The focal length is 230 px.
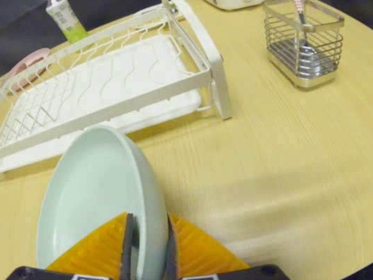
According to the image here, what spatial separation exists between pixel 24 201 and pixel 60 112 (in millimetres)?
180

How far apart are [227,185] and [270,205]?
49 mm

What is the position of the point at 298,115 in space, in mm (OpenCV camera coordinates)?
(135, -30, 245)

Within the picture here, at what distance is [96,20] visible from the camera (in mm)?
622

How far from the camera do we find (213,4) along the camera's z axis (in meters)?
0.505

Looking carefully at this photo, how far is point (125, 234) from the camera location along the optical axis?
0.112m

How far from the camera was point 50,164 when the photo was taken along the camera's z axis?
0.950 ft

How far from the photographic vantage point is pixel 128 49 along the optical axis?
0.417 metres

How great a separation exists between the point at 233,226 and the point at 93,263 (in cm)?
13.8

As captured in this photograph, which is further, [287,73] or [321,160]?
[287,73]

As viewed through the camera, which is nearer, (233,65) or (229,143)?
(229,143)

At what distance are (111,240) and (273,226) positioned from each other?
143 mm

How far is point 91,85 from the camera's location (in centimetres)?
36.8

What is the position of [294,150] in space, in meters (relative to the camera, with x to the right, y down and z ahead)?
(0.115, 0.014, 0.220)

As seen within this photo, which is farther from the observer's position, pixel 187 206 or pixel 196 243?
pixel 187 206

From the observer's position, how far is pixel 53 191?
220 millimetres

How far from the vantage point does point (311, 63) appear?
9.72 inches
